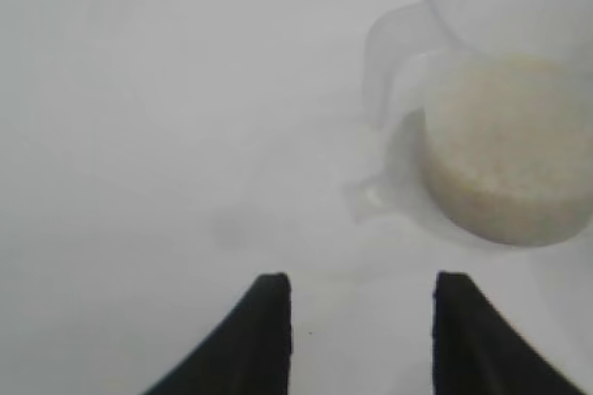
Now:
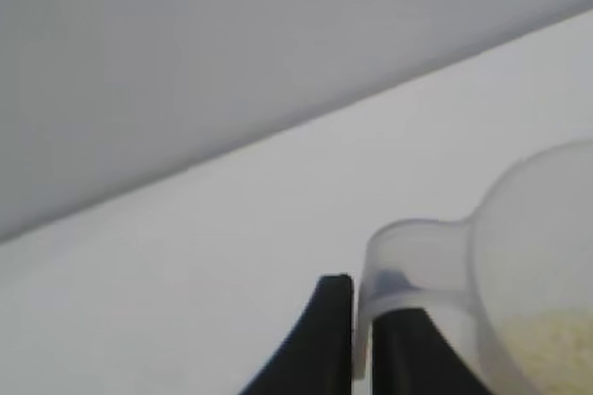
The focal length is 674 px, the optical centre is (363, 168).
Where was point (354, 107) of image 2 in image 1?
out of view
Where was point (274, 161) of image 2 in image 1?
out of view
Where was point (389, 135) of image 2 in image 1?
out of view
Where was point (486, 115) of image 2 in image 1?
out of view
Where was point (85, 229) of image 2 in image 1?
out of view
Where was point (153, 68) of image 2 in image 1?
out of view
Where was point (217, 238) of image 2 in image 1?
out of view
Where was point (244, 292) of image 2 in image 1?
out of view
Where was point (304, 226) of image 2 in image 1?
out of view
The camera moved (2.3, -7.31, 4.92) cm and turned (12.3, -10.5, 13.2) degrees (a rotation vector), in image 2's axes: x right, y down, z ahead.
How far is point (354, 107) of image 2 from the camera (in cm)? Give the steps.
In image 1: out of view, so can't triangulate
Depth ≈ 38.9 cm
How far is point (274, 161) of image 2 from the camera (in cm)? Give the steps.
In image 1: out of view, so can't triangulate
Depth ≈ 36.9 cm
